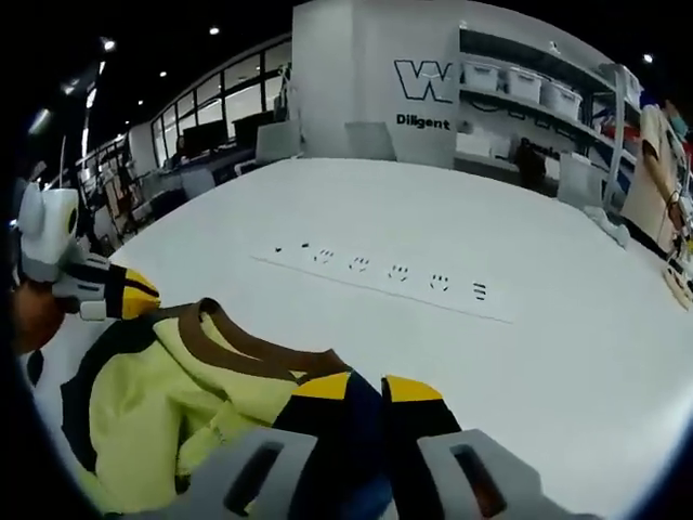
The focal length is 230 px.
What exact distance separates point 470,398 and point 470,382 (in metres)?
0.012

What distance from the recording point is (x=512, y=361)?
14.0 centimetres

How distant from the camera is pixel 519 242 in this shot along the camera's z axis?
0.284 meters

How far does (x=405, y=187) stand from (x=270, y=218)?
0.283m

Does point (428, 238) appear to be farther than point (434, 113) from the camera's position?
No

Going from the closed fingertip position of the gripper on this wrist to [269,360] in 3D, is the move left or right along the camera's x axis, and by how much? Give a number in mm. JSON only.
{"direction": "left", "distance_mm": 75}

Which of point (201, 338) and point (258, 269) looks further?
point (258, 269)

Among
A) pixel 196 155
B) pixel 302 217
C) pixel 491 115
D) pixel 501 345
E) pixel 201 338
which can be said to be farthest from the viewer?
pixel 196 155

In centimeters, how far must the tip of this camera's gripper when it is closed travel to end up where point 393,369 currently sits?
2.3

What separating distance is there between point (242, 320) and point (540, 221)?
1.741 ft

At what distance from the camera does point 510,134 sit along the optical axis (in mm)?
1558

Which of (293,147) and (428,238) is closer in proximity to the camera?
(428,238)

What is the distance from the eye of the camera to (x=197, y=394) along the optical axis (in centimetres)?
10.6

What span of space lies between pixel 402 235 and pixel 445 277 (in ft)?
0.306

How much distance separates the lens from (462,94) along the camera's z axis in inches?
59.71

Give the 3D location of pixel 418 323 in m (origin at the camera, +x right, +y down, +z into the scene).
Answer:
(0.047, 0.041, 0.177)

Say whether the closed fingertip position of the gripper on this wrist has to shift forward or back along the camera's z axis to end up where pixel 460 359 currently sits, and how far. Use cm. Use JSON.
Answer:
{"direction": "forward", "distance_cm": 2.0}

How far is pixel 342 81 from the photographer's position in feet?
5.236

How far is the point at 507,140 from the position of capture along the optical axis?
1.429 m

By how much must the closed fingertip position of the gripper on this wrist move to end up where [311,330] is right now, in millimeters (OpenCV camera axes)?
(-50, -9, 45)

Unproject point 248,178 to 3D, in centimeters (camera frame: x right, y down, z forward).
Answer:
(-35.5, -29.8, 62.2)

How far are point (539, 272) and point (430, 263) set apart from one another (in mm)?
153

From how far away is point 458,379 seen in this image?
0.134 m

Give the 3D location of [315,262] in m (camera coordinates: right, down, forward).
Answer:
(-0.048, -0.010, 0.245)

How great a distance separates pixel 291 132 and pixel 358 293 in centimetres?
211.7

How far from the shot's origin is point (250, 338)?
15.8 centimetres

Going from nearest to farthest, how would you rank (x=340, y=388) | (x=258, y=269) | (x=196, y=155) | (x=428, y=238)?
(x=340, y=388) < (x=258, y=269) < (x=428, y=238) < (x=196, y=155)
